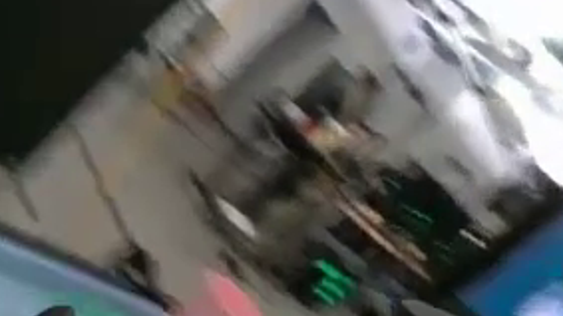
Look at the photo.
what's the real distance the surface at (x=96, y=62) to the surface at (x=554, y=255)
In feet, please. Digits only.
4.1

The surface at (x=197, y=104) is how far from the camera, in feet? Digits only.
15.8

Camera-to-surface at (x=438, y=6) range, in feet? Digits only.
16.2

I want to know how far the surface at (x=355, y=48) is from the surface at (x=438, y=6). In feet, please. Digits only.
2.1

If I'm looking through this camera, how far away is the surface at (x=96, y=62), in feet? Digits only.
6.0

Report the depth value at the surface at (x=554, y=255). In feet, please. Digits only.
3.8

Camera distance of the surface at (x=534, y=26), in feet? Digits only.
15.8

